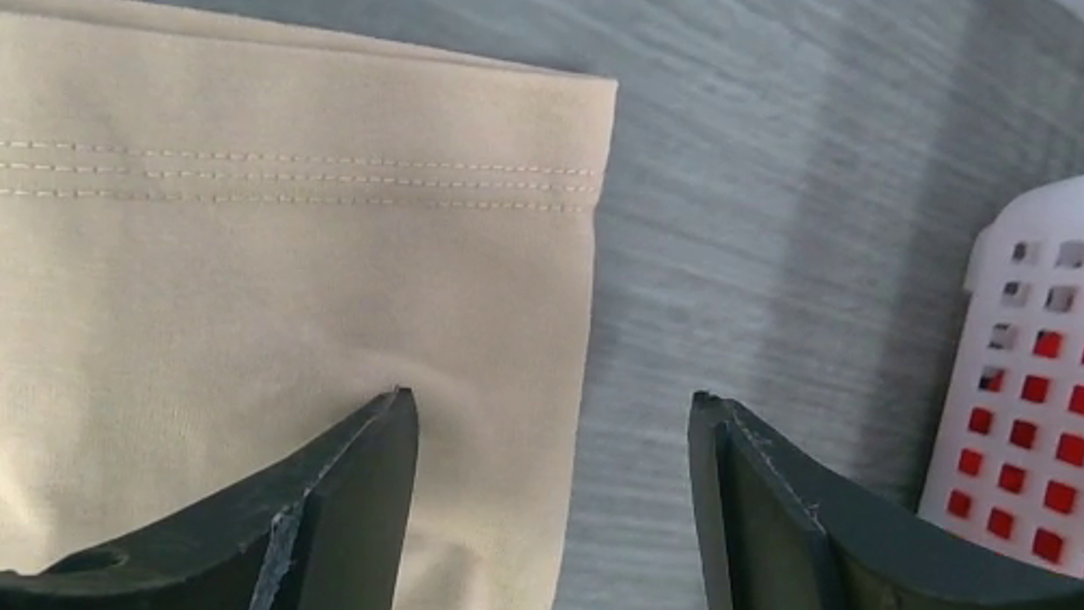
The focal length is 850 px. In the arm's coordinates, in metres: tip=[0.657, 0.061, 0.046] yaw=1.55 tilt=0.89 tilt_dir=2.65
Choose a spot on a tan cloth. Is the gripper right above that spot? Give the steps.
Tan cloth: at (173, 233)
Where the gripper would land: (508, 397)
Gap right in the image ≈ -0.059 m
Gap up in the image ≈ 0.033 m
Image right, in the arm's axes = (cos(yaw), sin(yaw)) = (cos(1.55), sin(1.55)) = (0.021, 1.000)
Image up, in the arm's axes = (-sin(yaw), cos(yaw)) = (-1.000, 0.021)
Move = gap right × image right + gap up × image up = -0.059 × (0.021, 1.000) + 0.033 × (-1.000, 0.021) = (-0.034, -0.058) m
Goal = tip + move = (0.657, 0.061) + (-0.034, -0.058) = (0.623, 0.003) m
Distance to move = √((-0.034)² + (-0.058)²) = 0.067 m
Lined up (within 0.02 m)? 0.067 ≥ 0.02, so no
